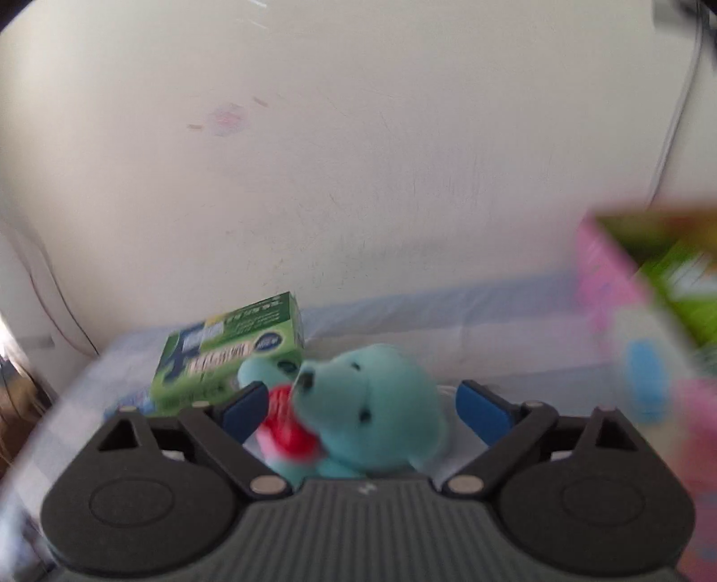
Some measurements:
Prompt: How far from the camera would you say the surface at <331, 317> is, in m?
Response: Maybe 0.319 m.

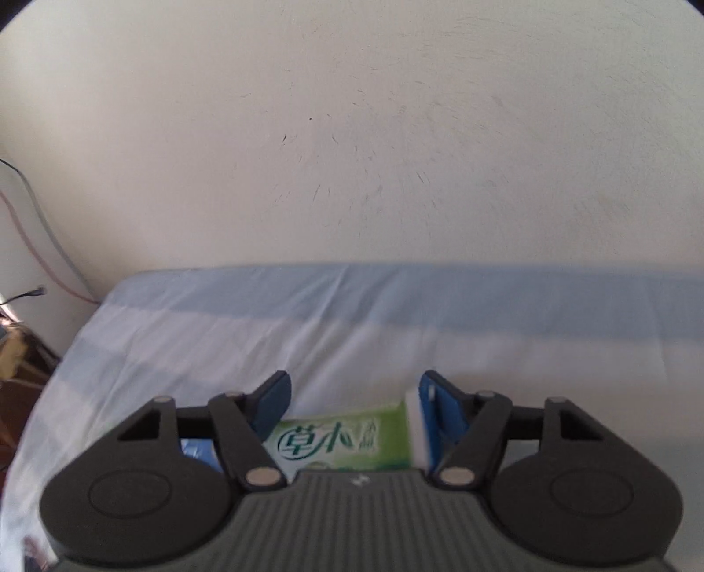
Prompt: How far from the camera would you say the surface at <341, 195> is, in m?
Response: Maybe 0.223 m.

